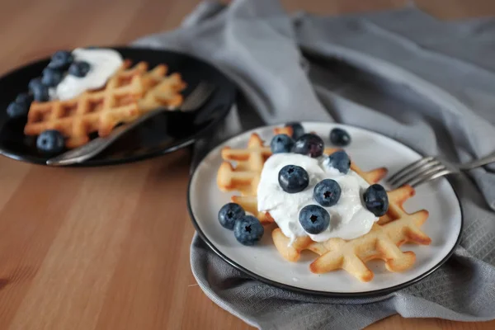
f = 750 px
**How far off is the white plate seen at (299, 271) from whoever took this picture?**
about 17.5 inches

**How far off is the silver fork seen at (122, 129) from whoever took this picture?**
about 21.8 inches

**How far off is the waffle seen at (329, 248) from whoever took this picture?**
about 17.6 inches

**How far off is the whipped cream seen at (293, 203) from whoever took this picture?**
about 18.0 inches

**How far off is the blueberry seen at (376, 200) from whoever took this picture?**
about 17.8 inches

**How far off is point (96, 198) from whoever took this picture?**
about 20.8 inches

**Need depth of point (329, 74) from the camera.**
about 27.2 inches

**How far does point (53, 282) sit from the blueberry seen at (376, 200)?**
about 7.9 inches

